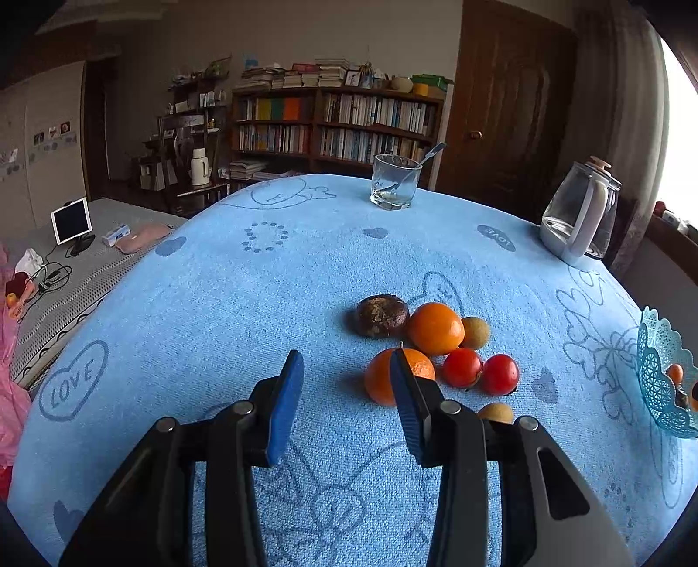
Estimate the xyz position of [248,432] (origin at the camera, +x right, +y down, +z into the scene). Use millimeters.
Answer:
(-29, 42, 66)

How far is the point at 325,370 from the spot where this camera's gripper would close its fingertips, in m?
0.041

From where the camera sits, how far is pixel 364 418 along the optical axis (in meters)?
0.142

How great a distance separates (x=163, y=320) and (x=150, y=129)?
367.7 cm

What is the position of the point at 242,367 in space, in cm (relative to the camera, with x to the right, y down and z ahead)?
(-6.5, 5.1, 15.5)

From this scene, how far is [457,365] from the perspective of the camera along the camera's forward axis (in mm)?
158

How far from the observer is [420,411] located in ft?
0.250

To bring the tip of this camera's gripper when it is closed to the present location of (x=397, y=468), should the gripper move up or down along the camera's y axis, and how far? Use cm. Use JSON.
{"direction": "down", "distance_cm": 6.2}

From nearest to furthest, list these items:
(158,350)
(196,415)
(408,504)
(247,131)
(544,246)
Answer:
(408,504), (196,415), (158,350), (544,246), (247,131)

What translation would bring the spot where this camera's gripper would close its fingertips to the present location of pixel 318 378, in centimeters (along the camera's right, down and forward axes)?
(-1.7, 2.2, 2.9)

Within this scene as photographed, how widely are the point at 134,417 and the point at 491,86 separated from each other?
2.075 meters

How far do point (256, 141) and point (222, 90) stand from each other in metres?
0.783

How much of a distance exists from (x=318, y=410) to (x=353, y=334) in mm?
65

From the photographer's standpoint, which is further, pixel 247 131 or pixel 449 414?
pixel 247 131

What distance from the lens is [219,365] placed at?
0.500 feet

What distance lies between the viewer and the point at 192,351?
0.154m

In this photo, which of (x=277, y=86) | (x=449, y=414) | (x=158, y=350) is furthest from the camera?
(x=277, y=86)

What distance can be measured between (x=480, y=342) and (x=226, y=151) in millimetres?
2429

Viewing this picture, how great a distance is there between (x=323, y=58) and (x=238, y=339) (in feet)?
6.708

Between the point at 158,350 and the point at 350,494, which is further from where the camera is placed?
the point at 158,350

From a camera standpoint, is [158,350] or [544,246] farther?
[544,246]

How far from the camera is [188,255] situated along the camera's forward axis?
22.9cm

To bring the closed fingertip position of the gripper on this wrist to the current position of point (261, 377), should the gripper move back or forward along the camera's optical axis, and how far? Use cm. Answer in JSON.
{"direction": "forward", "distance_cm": 2.2}

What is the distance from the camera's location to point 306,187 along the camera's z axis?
42.0 cm

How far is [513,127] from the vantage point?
1285 millimetres

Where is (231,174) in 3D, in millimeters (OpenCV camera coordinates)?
(-979, -968, 2008)

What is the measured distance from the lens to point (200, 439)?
0.062m
